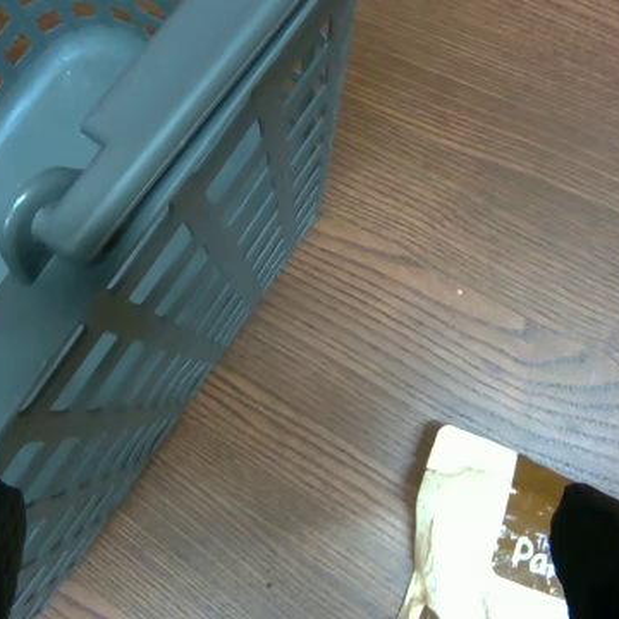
camera image wise should i go up or down to be aiming at the brown pouch near [484, 527]
=> down
Question for the scene: gripper goes 30cm ahead in its facing direction — is the brown pouch near [484, 527] still beyond it?
=> no
What lateral offset separates the brown pouch near [484, 527] from the gripper's fingertips in cm?
=> right by 10.7cm
